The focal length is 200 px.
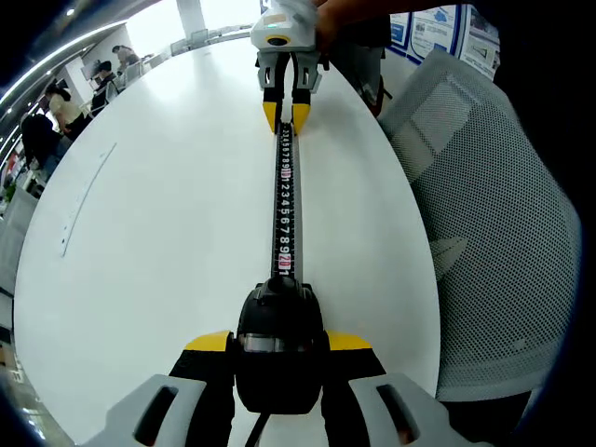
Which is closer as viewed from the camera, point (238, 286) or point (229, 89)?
point (238, 286)

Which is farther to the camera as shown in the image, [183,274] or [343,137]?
[343,137]

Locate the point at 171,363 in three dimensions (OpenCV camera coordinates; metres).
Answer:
(-0.117, 0.127, 0.143)

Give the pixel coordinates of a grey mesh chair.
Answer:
(484, 234)

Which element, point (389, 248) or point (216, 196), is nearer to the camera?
point (389, 248)

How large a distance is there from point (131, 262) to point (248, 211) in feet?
0.550

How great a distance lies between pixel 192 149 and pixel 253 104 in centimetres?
14.7

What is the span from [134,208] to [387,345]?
0.360 m

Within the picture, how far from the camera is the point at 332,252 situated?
0.591 feet

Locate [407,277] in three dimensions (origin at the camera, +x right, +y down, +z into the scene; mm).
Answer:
(114, 38, 163)

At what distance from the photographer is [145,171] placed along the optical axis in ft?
0.862

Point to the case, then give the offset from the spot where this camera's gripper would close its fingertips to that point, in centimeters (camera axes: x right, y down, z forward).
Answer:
(280, 347), offset (-0.7, -0.8, -3.5)

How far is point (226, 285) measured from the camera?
17.5 cm

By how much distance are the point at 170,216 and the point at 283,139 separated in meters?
0.176

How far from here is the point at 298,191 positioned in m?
0.208

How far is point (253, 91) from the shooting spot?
34.0 centimetres

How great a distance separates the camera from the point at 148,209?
0.225 m

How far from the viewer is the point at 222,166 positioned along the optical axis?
0.240 m

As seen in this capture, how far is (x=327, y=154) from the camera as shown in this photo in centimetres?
23.4
